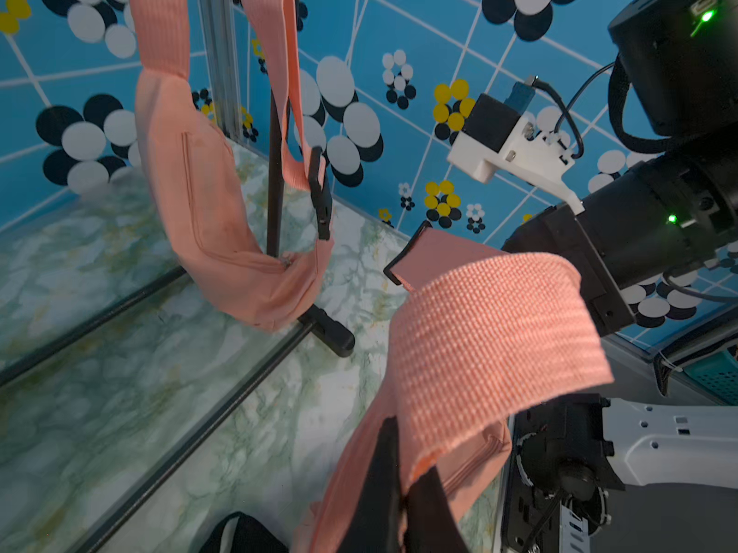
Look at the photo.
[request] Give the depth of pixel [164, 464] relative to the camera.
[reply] Looks like 34.5 centimeters.
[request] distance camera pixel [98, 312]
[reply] Estimated at 41.8 centimeters.
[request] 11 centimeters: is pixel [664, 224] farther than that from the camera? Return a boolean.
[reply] true
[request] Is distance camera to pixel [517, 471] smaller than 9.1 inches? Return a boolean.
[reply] false
